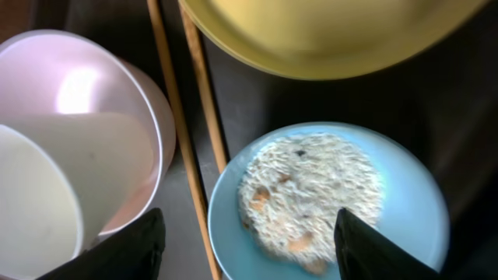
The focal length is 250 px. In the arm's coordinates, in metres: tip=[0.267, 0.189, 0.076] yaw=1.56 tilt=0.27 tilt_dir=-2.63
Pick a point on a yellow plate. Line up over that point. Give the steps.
Yellow plate: pixel (303, 39)
Spot straight below the gripper: (262, 169)
Offset right in the image ≈ 0.023 m
Offset up in the image ≈ 0.082 m
Image right, in the arm's axes = (cos(yaw), sin(yaw)) = (cos(1.56), sin(1.56)) = (0.011, 1.000)
Image up, in the arm's axes = (-sin(yaw), cos(yaw)) = (-1.000, 0.011)
Move = offset right × image right + offset up × image up = 0.023 × (0.011, 1.000) + 0.082 × (-1.000, 0.011) = (-0.082, 0.024) m
New position = tip + move = (0.267, 0.189) + (-0.082, 0.024) = (0.185, 0.213) m
Distance to move = √((-0.082)² + 0.024²) = 0.085 m
Lined up before moving (within 0.02 m)? 0.085 ≥ 0.02, so no
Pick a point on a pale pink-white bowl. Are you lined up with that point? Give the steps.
Pale pink-white bowl: pixel (64, 77)
Spot straight below the gripper: (262, 169)
Offset right in the image ≈ -0.135 m
Offset up in the image ≈ 0.060 m
Image right, in the arm's axes = (cos(yaw), sin(yaw)) = (cos(1.56), sin(1.56)) = (0.011, 1.000)
Image up, in the arm's axes = (-sin(yaw), cos(yaw)) = (-1.000, 0.011)
Move = offset right × image right + offset up × image up = -0.135 × (0.011, 1.000) + 0.060 × (-1.000, 0.011) = (-0.061, -0.134) m
New position = tip + move = (0.267, 0.189) + (-0.061, -0.134) = (0.206, 0.055) m
Distance to move = √((-0.061)² + (-0.134)²) = 0.147 m
Lined up (within 0.02 m)? 0.147 ≥ 0.02, so no
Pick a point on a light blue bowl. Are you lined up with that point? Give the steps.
Light blue bowl: pixel (414, 222)
Spot straight below the gripper: (262, 169)
Offset right in the image ≈ 0.088 m
Offset up in the image ≈ -0.021 m
Image right, in the arm's axes = (cos(yaw), sin(yaw)) = (cos(1.56), sin(1.56)) = (0.011, 1.000)
Image up, in the arm's axes = (-sin(yaw), cos(yaw)) = (-1.000, 0.011)
Move = offset right × image right + offset up × image up = 0.088 × (0.011, 1.000) + (-0.021) × (-1.000, 0.011) = (0.022, 0.088) m
New position = tip + move = (0.267, 0.189) + (0.022, 0.088) = (0.289, 0.277) m
Distance to move = √(0.022² + 0.088²) = 0.091 m
Lined up (within 0.02 m)? 0.091 ≥ 0.02, so no
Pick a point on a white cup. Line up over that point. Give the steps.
White cup: pixel (76, 159)
Spot straight below the gripper: (262, 169)
Offset right in the image ≈ -0.076 m
Offset up in the image ≈ 0.022 m
Image right, in the arm's axes = (cos(yaw), sin(yaw)) = (cos(1.56), sin(1.56)) = (0.011, 1.000)
Image up, in the arm's axes = (-sin(yaw), cos(yaw)) = (-1.000, 0.011)
Move = offset right × image right + offset up × image up = -0.076 × (0.011, 1.000) + 0.022 × (-1.000, 0.011) = (-0.023, -0.076) m
New position = tip + move = (0.267, 0.189) + (-0.023, -0.076) = (0.244, 0.113) m
Distance to move = √((-0.023)² + (-0.076)²) = 0.079 m
Lined up before moving (within 0.02 m)? 0.079 ≥ 0.02, so no
